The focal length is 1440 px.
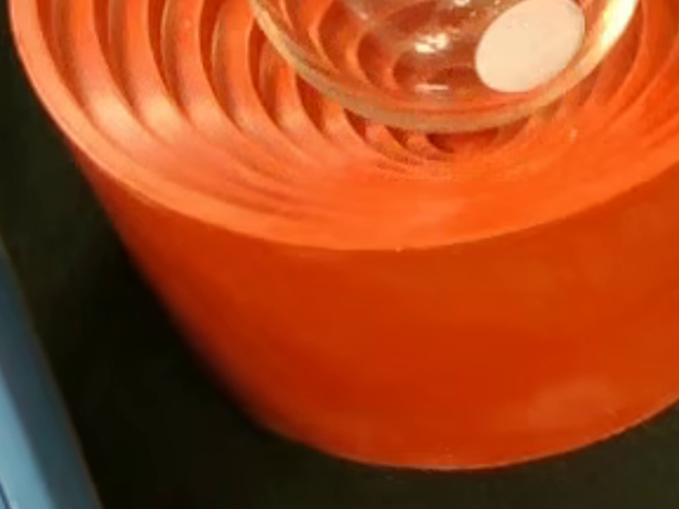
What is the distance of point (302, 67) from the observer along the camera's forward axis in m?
0.158

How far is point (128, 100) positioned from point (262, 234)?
0.032 m

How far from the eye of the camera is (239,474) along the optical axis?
0.595 feet

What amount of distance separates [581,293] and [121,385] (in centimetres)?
7.1

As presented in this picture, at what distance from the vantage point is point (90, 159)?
15.1 centimetres

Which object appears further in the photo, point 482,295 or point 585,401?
point 585,401

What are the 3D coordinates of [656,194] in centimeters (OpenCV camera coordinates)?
(3.1, -0.6, 14.0)

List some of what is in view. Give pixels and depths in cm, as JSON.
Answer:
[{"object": "red stand", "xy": [453, 236], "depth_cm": 13.7}]

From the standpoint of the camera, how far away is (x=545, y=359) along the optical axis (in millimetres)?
157

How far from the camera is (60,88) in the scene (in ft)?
0.513

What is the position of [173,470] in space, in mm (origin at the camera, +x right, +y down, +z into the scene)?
(-21, 27, 183)

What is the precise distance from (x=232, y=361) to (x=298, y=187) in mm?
27

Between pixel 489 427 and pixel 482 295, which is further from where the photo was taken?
pixel 489 427

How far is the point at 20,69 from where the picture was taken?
0.228m

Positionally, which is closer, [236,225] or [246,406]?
[236,225]

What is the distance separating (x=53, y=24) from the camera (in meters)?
0.166

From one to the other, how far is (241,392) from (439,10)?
0.184 ft

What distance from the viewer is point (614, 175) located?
0.138m
